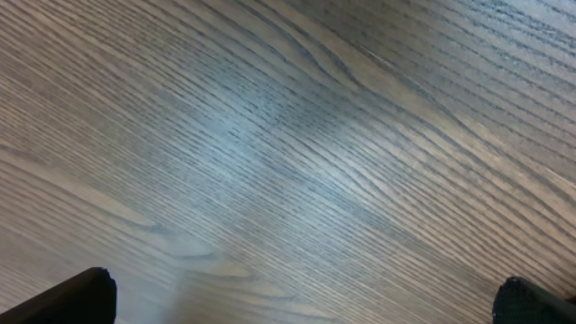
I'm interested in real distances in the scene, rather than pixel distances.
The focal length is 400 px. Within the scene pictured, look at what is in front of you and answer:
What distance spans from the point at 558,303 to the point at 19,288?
1.239 feet

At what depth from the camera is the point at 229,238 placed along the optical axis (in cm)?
25.2

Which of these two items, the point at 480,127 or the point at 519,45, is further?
the point at 480,127

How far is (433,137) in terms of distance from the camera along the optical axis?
187 mm

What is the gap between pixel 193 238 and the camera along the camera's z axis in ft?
0.849

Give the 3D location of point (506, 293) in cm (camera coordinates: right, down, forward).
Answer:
(5.0, 3.0, 9.0)

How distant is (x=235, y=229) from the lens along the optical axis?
0.810 feet

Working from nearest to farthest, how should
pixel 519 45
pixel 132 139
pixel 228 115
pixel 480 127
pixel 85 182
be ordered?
pixel 519 45 < pixel 480 127 < pixel 228 115 < pixel 132 139 < pixel 85 182

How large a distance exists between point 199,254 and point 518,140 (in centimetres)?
19.8

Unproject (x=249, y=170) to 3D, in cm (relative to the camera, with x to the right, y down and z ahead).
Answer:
(-2.1, 0.4, 22.1)

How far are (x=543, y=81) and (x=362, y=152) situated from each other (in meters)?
0.085

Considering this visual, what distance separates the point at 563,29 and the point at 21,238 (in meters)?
0.349

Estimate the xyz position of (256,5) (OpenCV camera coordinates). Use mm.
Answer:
(-14, -67, 172)

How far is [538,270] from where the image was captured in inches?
8.53

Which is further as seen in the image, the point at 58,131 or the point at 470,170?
the point at 58,131

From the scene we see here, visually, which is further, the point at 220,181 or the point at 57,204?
the point at 57,204

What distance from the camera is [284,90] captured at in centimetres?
19.0

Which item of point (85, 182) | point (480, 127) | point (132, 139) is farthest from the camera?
point (85, 182)

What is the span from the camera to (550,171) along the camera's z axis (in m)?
0.184

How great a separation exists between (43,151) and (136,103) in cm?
7.8

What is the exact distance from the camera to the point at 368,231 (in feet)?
0.744

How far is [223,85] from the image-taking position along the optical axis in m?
0.196

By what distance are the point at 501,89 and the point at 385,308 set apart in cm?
15.7
